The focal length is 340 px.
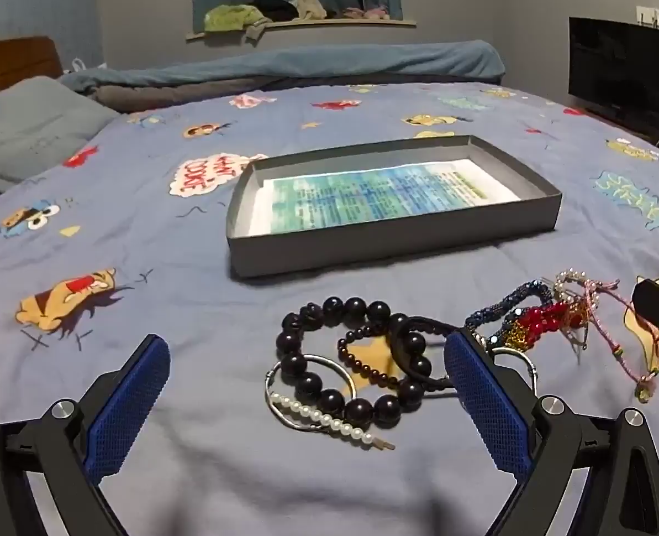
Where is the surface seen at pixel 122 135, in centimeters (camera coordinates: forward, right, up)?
(70.2, -52.4, 32.9)

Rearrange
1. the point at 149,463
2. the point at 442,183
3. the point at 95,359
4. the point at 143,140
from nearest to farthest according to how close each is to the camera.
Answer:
the point at 149,463 < the point at 95,359 < the point at 442,183 < the point at 143,140

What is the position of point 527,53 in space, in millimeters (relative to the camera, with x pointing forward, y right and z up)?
(1659, 1371, 1388)

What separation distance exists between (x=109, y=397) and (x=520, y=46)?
8.678ft

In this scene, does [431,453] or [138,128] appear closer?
[431,453]

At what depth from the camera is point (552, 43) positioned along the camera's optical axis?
4.581ft

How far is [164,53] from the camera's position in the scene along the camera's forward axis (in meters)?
1.81

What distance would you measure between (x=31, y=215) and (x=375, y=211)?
502 mm

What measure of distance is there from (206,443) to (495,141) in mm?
569

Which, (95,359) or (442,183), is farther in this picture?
(442,183)

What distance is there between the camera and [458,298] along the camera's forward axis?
220 millimetres

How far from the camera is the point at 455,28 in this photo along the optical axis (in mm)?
1974

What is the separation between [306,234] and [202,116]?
74.7cm

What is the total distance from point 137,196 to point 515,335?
17.84 inches

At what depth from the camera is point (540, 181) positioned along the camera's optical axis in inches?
11.18

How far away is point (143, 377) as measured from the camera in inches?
3.43

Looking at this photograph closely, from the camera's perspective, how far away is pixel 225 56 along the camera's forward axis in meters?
1.92

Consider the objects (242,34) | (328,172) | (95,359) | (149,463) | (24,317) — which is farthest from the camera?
(242,34)

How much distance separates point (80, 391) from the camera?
0.15 metres

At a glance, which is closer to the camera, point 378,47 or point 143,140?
point 143,140

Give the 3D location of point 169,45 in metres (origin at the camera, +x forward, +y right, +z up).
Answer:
(1.781, -1.084, 1.514)

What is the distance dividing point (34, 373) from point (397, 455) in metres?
0.23

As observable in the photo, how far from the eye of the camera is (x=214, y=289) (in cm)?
24.7
